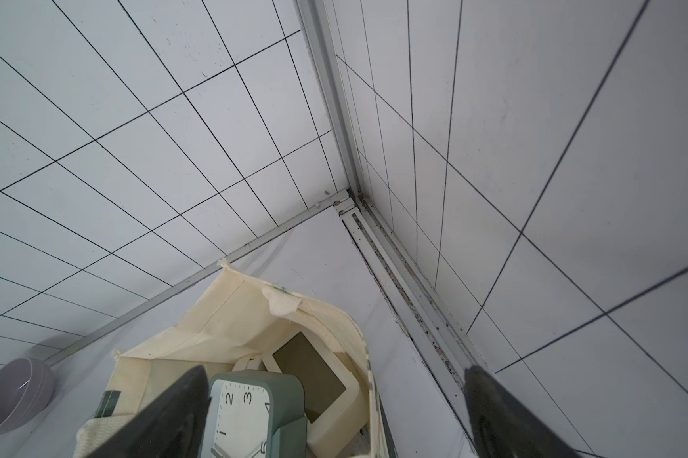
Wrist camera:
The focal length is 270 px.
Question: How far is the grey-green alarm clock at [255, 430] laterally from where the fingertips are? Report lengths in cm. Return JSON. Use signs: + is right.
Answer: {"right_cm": -7.4}

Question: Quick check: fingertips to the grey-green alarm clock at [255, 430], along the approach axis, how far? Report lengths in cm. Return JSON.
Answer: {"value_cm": 7.3}

